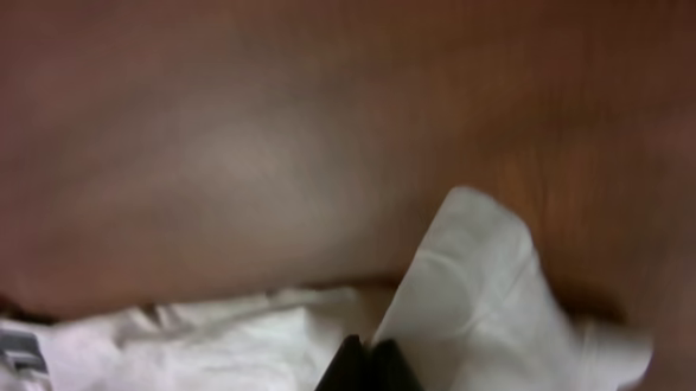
Operator: The white garment at (211, 363) is on the left or the right of the end effector?
Robot: left
Operator: How far does the TCP still need to travel forward to reach the level of the white garment at (211, 363) (inches)? Just the number.
Robot: 4.7
